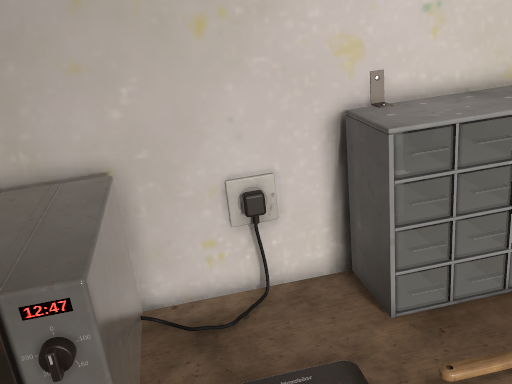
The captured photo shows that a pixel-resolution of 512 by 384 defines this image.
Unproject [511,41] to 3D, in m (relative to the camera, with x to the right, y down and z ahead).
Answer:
(0.433, -0.255, 0.831)

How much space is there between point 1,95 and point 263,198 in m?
0.417

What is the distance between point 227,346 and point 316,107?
40.2 cm

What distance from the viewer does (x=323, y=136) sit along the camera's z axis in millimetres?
819

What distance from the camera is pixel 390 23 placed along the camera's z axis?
0.780 m

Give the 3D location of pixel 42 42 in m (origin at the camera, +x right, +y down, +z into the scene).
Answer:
(-0.301, -0.211, 0.691)

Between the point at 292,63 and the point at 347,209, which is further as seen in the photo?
the point at 347,209

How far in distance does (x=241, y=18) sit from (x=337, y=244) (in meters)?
0.424

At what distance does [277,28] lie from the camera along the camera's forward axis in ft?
2.456

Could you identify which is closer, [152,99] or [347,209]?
[152,99]

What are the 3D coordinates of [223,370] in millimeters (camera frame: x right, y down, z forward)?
(-46, 251, 688)

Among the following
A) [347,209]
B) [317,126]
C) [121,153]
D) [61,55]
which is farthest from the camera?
[347,209]

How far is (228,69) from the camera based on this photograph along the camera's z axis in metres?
0.754

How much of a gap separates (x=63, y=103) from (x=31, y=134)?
0.220 ft

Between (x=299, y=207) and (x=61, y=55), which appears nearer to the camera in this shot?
(x=61, y=55)

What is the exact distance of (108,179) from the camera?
71.6 cm

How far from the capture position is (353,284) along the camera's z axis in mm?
861

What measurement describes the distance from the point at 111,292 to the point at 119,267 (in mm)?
93

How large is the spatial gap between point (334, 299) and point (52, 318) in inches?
19.70

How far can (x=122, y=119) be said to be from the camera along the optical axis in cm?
74.6

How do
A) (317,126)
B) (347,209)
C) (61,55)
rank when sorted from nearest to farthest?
(61,55)
(317,126)
(347,209)

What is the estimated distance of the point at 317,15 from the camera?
754 mm

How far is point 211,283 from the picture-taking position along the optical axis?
2.841 feet
